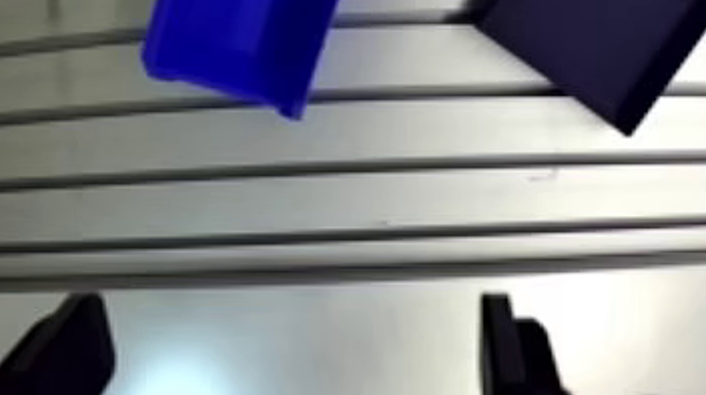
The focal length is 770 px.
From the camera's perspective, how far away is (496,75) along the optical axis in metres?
0.51

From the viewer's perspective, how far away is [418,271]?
545 mm

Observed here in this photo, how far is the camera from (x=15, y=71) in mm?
509

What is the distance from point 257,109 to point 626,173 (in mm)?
263

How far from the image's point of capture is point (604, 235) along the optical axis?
0.54 m

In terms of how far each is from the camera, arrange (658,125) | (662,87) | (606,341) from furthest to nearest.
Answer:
(606,341) > (658,125) > (662,87)

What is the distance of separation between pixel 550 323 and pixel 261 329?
0.697ft

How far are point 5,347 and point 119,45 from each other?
0.849 ft

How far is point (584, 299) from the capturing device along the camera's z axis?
0.54m

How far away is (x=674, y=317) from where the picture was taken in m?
0.55

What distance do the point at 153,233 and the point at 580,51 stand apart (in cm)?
32.5

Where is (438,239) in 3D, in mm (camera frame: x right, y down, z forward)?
(60, 30, 544)

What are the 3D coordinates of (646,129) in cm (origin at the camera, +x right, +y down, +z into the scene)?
(20.6, -4.9, 51.4)

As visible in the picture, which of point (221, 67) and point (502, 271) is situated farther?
point (502, 271)

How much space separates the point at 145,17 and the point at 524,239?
0.31 metres

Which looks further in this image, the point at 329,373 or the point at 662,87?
the point at 329,373

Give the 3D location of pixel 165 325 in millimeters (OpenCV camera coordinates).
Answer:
(-139, 94, 552)

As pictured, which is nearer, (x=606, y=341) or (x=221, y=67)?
(x=221, y=67)

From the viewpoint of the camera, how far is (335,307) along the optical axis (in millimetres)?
546

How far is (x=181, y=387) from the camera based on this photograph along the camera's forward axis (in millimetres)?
569

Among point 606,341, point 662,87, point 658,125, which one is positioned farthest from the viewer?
point 606,341

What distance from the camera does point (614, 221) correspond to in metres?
0.54

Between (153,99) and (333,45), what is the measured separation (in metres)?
0.13
